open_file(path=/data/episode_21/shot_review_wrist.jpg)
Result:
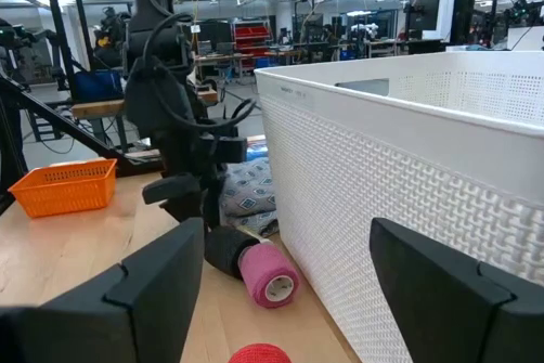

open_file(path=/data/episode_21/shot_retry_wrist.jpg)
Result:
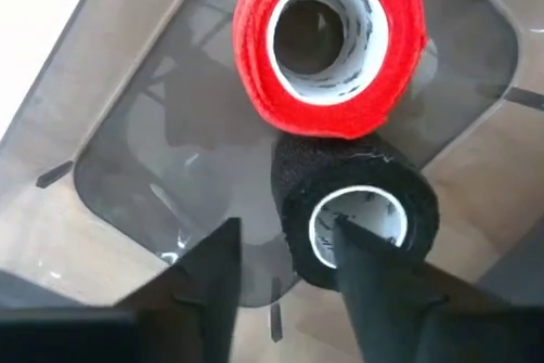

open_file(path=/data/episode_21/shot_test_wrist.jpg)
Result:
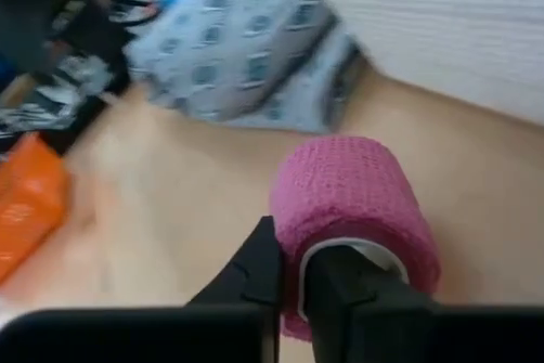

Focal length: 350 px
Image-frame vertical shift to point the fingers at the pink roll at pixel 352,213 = up
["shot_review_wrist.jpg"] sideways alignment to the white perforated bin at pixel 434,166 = 0.06 m right
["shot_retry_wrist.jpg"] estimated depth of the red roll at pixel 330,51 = 0.14 m
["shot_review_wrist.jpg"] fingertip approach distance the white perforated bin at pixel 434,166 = 0.04 m
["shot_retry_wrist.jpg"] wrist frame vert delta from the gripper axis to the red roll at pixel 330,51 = 0.05 m up
